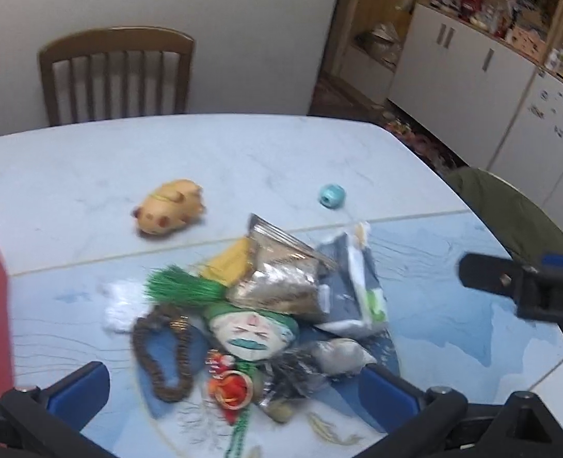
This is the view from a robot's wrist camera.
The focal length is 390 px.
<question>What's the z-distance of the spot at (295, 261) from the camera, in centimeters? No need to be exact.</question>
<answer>Roughly 34 cm</answer>
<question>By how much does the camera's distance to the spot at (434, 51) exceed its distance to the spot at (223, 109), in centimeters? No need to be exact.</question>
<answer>Roughly 81 cm</answer>
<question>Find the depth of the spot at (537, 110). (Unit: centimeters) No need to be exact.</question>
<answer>Roughly 163 cm</answer>
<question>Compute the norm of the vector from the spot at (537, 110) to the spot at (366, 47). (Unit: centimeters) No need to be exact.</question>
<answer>Roughly 150 cm</answer>
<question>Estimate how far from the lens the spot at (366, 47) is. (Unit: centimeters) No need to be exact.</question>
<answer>Roughly 273 cm</answer>
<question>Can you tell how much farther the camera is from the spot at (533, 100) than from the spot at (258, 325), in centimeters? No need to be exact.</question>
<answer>Roughly 134 cm</answer>
